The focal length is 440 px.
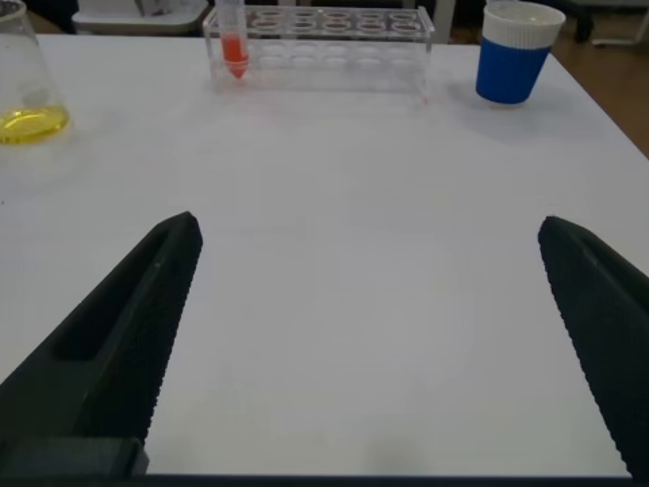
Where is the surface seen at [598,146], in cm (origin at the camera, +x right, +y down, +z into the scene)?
(27.0, -9.5, 42.2)

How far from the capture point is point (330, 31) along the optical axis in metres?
0.47

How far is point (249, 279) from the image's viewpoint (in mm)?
300

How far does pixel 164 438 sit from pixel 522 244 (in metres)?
0.27

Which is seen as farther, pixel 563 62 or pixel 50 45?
pixel 563 62

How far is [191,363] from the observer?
9.97 inches

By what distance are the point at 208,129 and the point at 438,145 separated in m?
0.23

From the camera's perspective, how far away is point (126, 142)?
0.43 meters

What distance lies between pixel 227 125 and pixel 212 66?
0.09 meters

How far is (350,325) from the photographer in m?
0.27

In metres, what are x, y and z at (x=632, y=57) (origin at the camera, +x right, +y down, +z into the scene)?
(1.806, -1.091, 2.507)

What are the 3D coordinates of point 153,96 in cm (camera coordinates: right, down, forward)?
(-19.2, -16.5, 49.8)

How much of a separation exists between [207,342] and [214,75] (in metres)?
0.35

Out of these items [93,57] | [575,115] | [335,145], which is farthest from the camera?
[93,57]

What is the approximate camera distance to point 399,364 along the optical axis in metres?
0.25

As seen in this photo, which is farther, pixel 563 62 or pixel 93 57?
pixel 563 62

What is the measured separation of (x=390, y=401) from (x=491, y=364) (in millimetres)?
65

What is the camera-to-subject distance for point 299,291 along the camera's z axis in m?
0.29

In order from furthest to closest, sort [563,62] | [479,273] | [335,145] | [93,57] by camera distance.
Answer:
[563,62] → [93,57] → [335,145] → [479,273]

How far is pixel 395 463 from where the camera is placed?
21.3cm

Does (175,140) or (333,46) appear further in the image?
(333,46)

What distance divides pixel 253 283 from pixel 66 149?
256 mm

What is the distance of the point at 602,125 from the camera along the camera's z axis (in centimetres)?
45.2
